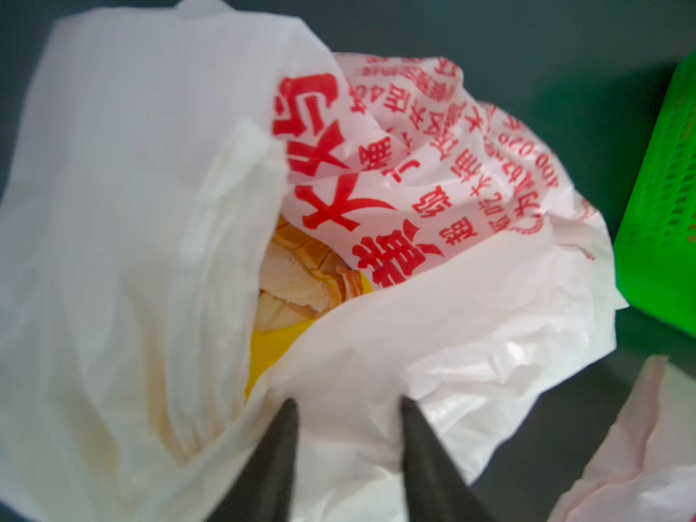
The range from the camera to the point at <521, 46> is 0.19 m.
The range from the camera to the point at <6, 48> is 0.13 m.
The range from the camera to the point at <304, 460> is 0.09 m.
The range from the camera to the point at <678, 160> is 0.20 m.
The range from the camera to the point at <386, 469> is 0.09 m.
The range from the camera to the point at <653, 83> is 0.22 m.
